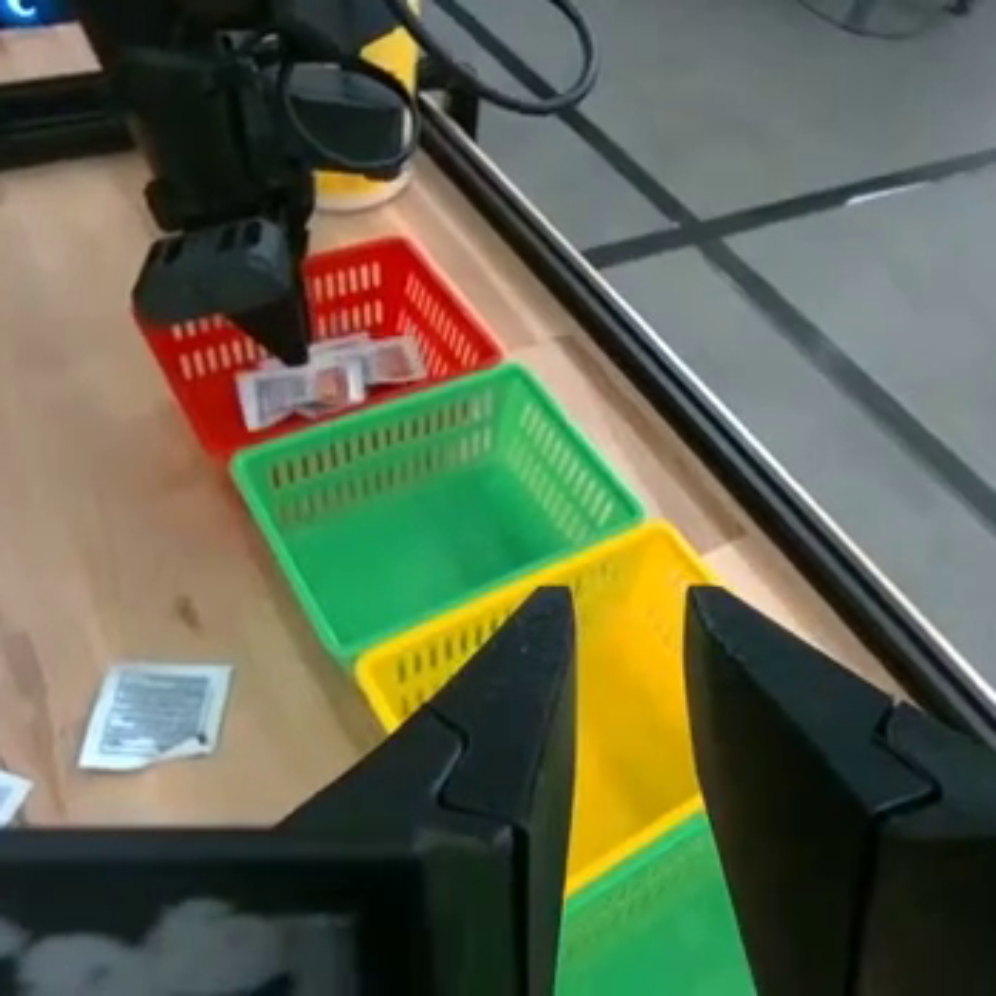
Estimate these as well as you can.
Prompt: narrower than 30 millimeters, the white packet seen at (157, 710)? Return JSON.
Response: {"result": false}

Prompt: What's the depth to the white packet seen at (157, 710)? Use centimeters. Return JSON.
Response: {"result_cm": 38.1}

